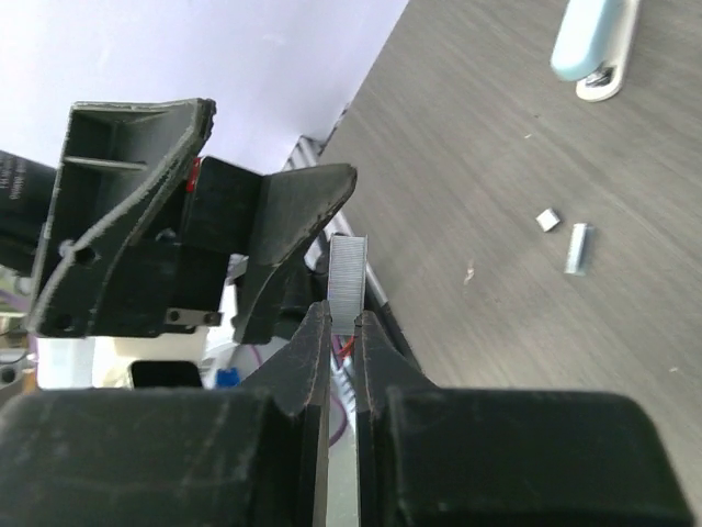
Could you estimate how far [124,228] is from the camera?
0.545ft

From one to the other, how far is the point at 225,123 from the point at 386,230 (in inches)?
12.24

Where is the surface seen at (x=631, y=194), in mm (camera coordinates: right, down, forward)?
(189, -46, 288)

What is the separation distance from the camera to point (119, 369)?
22.3cm

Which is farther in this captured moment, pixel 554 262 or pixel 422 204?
pixel 422 204

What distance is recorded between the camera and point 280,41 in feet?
1.844

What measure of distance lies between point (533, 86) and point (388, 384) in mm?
358

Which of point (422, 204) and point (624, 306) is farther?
point (422, 204)

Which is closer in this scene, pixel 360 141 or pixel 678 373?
pixel 678 373

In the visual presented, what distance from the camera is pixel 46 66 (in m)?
0.496

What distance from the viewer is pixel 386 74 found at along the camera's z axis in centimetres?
52.5

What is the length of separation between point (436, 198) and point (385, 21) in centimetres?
28.2

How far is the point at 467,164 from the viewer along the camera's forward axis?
40.6 centimetres

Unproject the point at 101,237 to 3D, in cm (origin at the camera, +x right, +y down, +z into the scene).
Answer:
(-9.7, -1.0, 16.4)

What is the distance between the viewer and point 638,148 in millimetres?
288

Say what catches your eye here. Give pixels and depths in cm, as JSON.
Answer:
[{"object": "stapler", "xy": [598, 37], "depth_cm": 27.4}]

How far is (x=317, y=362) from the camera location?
0.305 feet

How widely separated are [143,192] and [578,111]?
0.313 meters
